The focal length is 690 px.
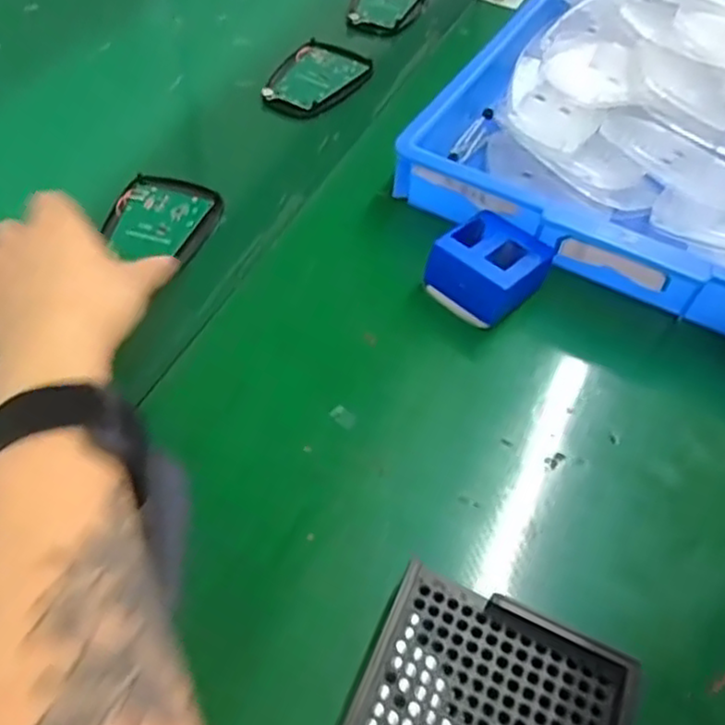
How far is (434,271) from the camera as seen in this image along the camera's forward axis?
1.297 feet

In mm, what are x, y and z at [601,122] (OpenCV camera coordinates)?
(156, -158, 458)

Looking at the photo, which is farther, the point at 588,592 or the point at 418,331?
the point at 418,331

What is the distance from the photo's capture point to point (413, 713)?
262mm

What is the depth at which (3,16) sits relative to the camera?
54.6cm

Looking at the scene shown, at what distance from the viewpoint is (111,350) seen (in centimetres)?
27.0

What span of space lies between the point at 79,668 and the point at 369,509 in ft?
0.621

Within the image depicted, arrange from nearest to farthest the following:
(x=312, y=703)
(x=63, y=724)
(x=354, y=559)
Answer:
(x=63, y=724), (x=312, y=703), (x=354, y=559)

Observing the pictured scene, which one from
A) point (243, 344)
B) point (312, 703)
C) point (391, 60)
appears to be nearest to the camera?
point (312, 703)

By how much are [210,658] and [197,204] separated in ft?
0.890

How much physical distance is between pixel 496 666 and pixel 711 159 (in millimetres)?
362

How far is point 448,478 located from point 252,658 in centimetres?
11.9

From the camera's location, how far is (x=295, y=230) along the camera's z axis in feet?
1.396

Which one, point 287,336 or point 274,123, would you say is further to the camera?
point 274,123

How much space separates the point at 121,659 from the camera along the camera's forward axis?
0.155 m

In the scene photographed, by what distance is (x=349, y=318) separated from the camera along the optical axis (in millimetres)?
390

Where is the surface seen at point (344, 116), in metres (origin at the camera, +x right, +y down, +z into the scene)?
(-0.013, -0.184, 0.508)

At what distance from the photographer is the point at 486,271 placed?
375 millimetres

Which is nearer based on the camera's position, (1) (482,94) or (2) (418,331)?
(2) (418,331)

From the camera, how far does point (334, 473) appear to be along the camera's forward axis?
0.331 metres

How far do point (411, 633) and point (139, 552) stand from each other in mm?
129

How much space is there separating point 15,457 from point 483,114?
418 mm

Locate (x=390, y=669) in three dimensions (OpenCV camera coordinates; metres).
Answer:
(0.010, 0.116, 0.271)
